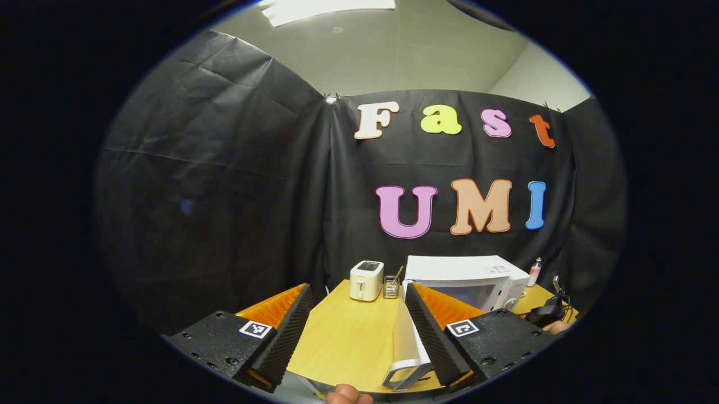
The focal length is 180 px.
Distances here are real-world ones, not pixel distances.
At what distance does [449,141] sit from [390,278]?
846 mm

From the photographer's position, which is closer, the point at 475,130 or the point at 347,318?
the point at 347,318

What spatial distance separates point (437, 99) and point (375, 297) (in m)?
1.274

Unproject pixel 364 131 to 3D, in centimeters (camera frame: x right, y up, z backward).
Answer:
(3.9, 51.4, -101.5)

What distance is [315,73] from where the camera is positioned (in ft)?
5.728

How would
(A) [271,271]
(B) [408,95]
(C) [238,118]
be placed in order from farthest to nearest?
(B) [408,95] > (A) [271,271] > (C) [238,118]

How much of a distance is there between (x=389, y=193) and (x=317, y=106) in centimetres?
75.7

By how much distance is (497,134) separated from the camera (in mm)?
707

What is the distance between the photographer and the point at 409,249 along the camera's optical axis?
87.0cm

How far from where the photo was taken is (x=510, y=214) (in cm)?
67.8

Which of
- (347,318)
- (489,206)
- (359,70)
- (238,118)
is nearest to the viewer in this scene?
(238,118)

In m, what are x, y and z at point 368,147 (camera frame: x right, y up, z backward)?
(0.060, 0.380, -0.992)

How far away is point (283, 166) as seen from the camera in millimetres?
717

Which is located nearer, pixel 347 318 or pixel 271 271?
pixel 347 318

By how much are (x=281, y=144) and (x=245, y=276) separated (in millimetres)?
619

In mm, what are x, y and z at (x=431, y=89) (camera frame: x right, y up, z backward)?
(476, 860, -875)

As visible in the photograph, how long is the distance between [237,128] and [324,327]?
80.8 centimetres

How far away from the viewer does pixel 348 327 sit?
465mm

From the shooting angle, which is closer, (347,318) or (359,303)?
(347,318)

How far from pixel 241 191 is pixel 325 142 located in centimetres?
68.3

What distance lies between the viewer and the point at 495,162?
2.353 feet

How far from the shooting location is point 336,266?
969 mm

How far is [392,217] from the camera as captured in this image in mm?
913
